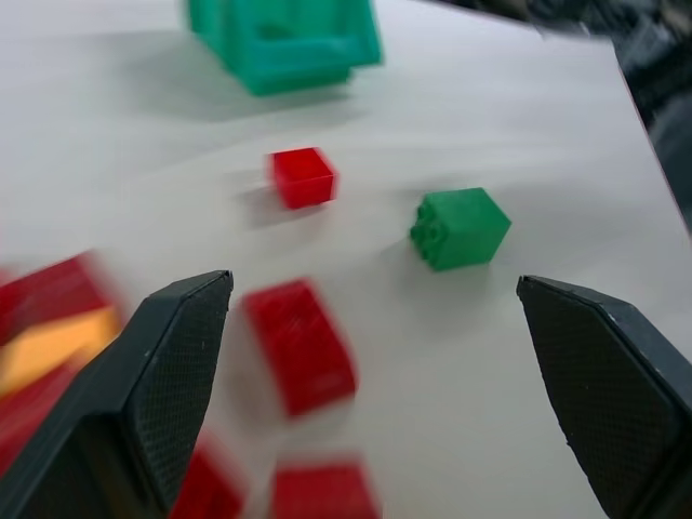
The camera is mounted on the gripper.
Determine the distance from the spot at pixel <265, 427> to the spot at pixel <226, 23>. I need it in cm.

32.5

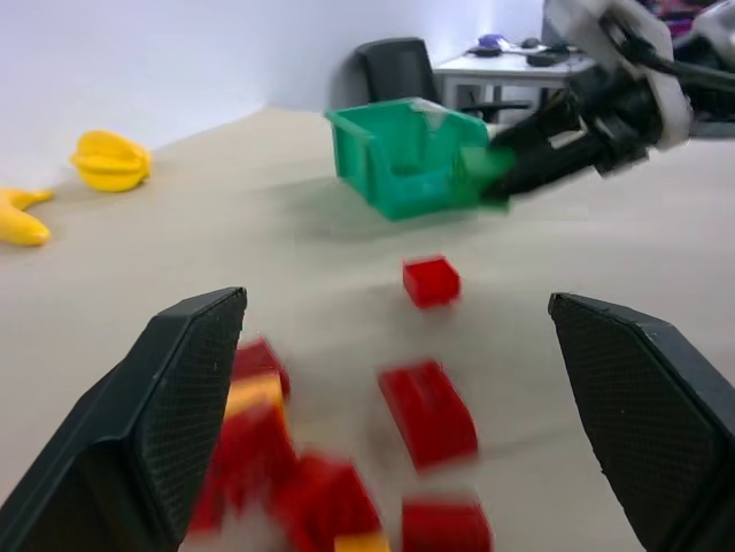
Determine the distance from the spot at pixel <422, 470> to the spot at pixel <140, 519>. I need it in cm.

16.2

